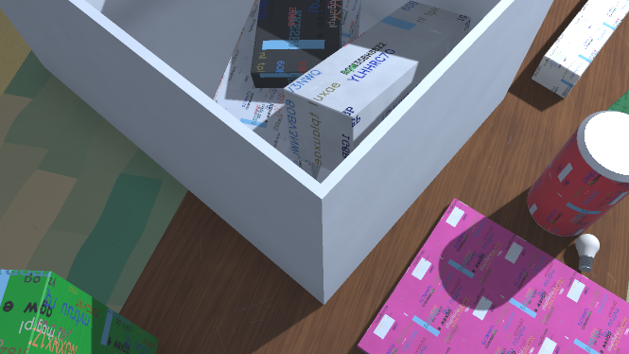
distance camera to point x=78, y=338 (metres) ... 0.311
real distance point x=228, y=122 to the bulb at pixel x=586, y=251 (metres) ... 0.357
sensor-to-bulb at pixel x=586, y=251 distance (metres) ... 0.459
dist the box at pixel x=594, y=26 to point x=78, y=338 (metres) ... 0.571
Distance (point x=445, y=321, point x=57, y=119) (metres) ... 0.435
point x=445, y=321 camera depth (metres) ... 0.440
the box at pixel x=594, y=26 depth estimate (metres) ... 0.556
